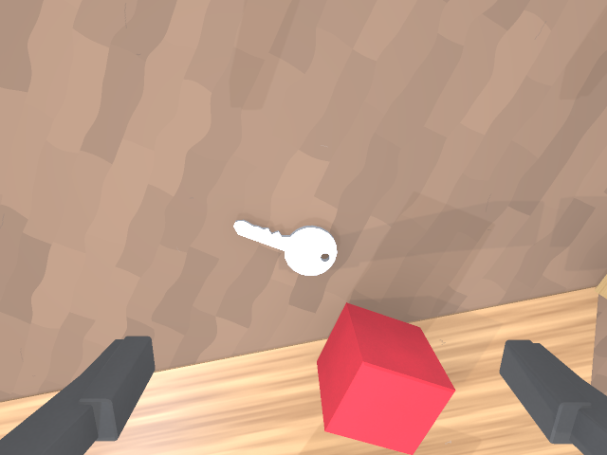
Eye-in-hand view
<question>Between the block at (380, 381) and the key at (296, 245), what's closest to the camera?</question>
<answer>The block</answer>
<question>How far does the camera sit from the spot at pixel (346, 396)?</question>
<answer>14.6 cm</answer>
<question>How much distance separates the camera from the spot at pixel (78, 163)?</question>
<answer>15.4 cm</answer>
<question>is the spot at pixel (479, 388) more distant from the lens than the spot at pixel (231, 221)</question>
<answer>Yes</answer>
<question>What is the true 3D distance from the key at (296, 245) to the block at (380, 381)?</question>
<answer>6.4 cm</answer>
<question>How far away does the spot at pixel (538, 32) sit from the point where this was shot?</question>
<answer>14.5 cm</answer>
